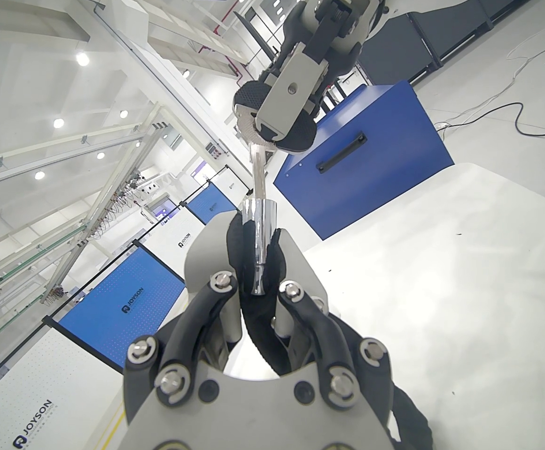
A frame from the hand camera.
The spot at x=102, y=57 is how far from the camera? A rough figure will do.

437 cm.

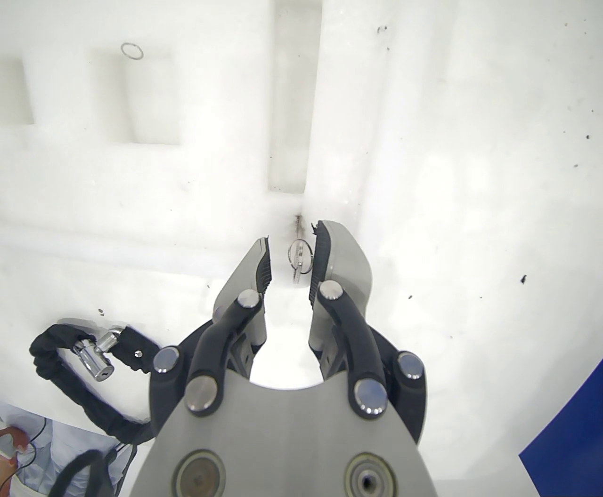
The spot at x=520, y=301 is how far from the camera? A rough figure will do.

18 cm.

